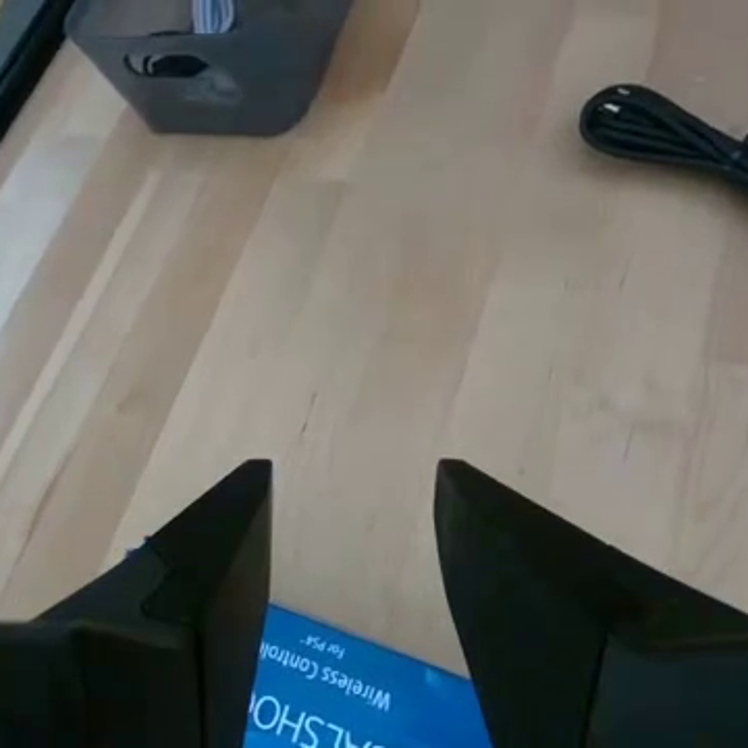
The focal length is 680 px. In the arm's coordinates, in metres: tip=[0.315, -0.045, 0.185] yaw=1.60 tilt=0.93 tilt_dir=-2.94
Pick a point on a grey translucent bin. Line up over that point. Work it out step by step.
Grey translucent bin: at (212, 84)
Going straight down, the gripper lands at: (411, 646)
Error right in the picture ≈ -0.086 m
Error up in the picture ≈ 0.324 m
Picture right, in the arm's axes = (cos(yaw), sin(yaw)) = (cos(1.60), sin(1.60)) = (-0.029, 1.000)
Picture up, in the arm's axes = (-sin(yaw), cos(yaw)) = (-1.000, -0.029)
Move = error right * picture right + error up * picture up = -0.086 * (-0.029, 1.000) + 0.324 * (-1.000, -0.029) = (-0.322, -0.095) m
Target = tip + move = (0.315, -0.045) + (-0.322, -0.095) = (-0.007, -0.140) m
Length of the move = sqrt((-0.322)^2 + (-0.095)^2) = 0.336 m
Lined up to begin with (within 0.02 m)? 0.336 >= 0.02, so no
